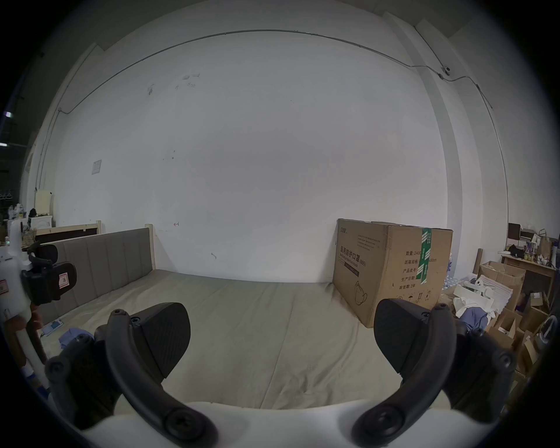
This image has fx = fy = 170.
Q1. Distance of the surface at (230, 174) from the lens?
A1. I'd estimate 1142 millimetres.

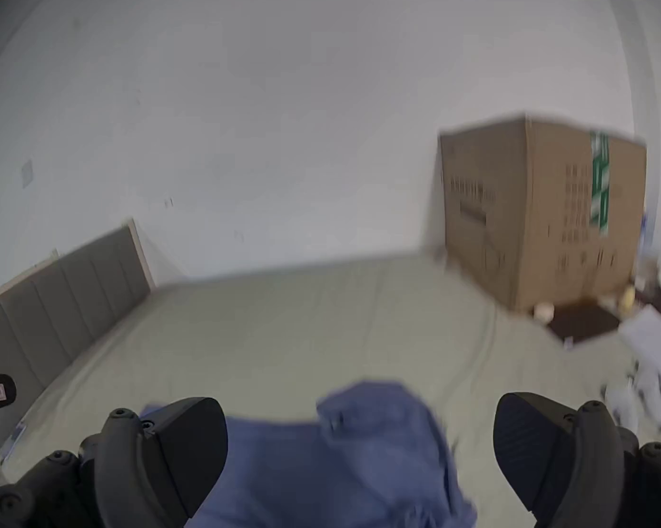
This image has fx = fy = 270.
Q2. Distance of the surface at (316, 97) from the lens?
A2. I'd estimate 963 millimetres.

